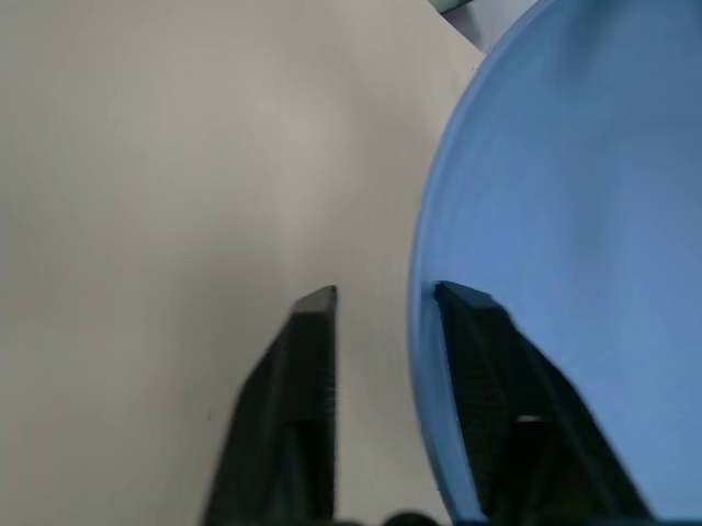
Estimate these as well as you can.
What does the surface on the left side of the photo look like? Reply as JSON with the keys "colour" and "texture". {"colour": "beige", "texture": "smooth"}
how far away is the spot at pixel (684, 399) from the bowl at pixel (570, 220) Approximately 0.066 m.
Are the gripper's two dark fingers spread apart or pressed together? Spread apart
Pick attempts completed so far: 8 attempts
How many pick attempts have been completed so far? So far, 8 pick attempts have been completed.
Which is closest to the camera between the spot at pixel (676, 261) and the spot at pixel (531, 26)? The spot at pixel (531, 26).
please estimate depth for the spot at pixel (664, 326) Approximately 0.131 m.
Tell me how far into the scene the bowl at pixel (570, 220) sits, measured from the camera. Approximately 0.121 m.
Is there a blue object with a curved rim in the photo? Yes, a blue object with a curved rim is in view.
